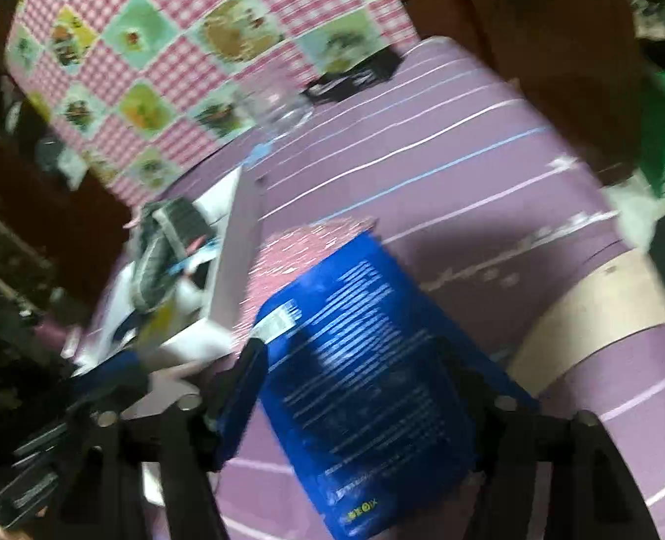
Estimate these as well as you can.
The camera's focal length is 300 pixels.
the spot at pixel (449,60) or the flat blue plastic packet @ (365,370) farther away:
The spot at pixel (449,60)
the spot at pixel (385,110) depth estimate:
275 mm
distant one of the spot at pixel (235,462), the spot at pixel (583,123):
The spot at pixel (583,123)
more distant of the spot at pixel (254,363) / the spot at pixel (227,512):
The spot at pixel (227,512)
3D dist the spot at pixel (583,123) to the flat blue plastic packet @ (365,370):
699 mm
